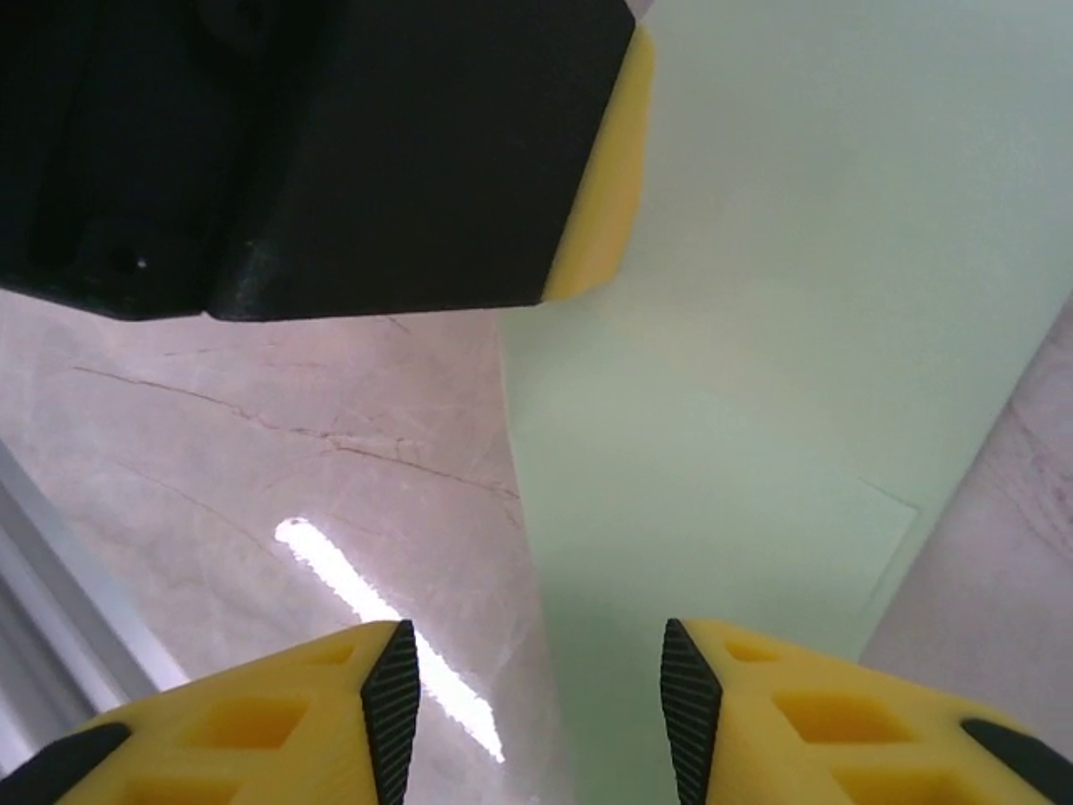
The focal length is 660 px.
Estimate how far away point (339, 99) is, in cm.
6.1
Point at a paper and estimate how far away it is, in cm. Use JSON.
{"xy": [788, 319], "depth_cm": 13.3}
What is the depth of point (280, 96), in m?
0.06
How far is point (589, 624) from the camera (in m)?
0.13
